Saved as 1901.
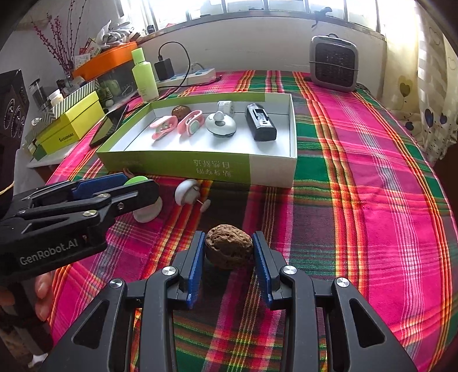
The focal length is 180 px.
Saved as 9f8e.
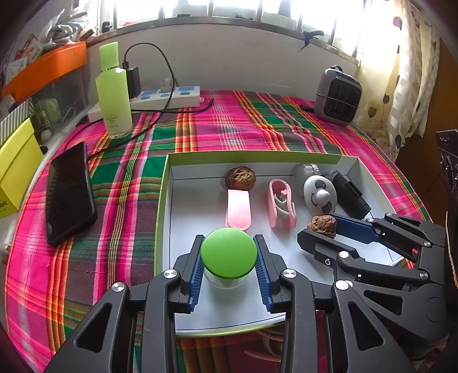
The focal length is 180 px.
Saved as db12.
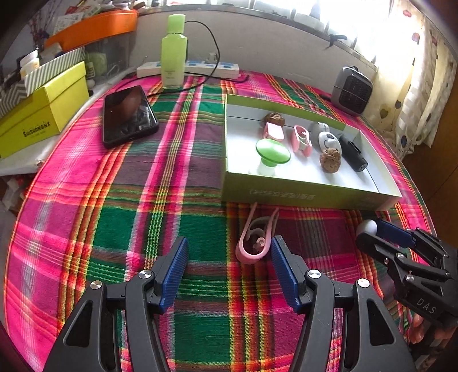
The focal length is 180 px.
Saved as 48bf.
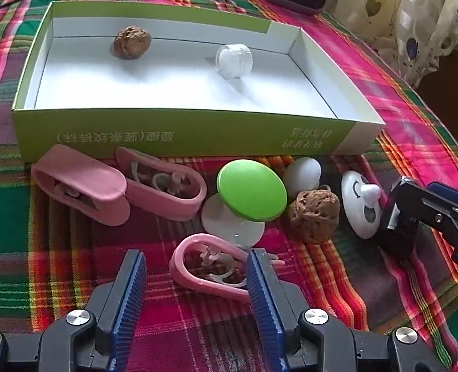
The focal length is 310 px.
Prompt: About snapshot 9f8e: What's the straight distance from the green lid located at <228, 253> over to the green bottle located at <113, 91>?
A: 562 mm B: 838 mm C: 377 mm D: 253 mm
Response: D

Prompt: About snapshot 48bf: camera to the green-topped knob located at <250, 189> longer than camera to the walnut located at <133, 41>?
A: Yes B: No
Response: B

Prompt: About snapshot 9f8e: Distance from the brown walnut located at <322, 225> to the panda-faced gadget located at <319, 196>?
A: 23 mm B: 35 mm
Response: B

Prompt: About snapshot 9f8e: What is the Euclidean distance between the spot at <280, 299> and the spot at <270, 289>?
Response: 7 mm.

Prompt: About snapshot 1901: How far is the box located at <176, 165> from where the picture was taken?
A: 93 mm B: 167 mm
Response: B

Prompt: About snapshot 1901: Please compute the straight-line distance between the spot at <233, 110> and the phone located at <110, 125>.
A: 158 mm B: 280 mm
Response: B

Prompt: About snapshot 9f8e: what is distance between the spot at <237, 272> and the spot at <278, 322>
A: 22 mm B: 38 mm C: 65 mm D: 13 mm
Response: B

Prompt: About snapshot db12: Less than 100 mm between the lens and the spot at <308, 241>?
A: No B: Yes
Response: A

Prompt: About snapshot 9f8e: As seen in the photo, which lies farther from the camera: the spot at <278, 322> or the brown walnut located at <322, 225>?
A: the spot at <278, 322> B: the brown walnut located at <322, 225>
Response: B

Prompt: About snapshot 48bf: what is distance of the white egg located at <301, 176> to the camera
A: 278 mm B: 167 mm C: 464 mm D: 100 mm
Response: B

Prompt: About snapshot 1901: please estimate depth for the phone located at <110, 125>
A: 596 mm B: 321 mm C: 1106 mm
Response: B

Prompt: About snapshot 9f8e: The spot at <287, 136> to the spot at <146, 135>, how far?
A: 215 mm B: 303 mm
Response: A

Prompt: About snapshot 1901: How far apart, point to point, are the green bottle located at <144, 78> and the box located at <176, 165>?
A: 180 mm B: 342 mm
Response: B

